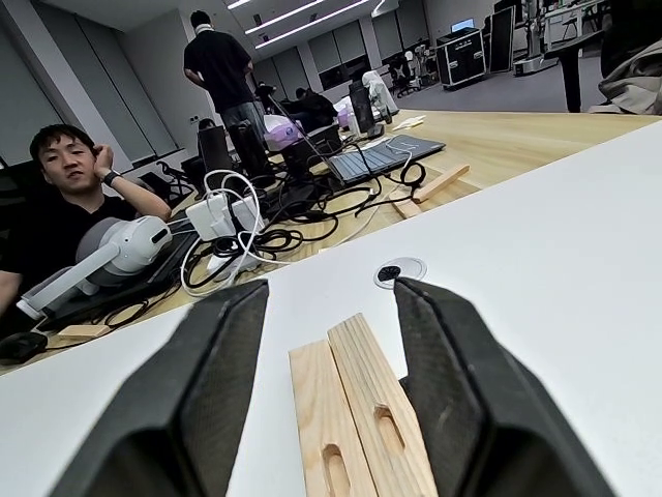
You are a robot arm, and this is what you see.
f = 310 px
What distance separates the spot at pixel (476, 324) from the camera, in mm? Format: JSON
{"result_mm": 68}

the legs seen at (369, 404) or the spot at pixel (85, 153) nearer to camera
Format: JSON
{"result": "legs seen at (369, 404)"}

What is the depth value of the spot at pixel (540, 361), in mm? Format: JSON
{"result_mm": 204}

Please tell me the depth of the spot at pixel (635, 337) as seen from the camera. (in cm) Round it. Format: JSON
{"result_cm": 19}

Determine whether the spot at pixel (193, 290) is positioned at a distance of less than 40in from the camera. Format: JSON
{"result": true}

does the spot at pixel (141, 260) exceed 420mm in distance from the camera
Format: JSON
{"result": true}

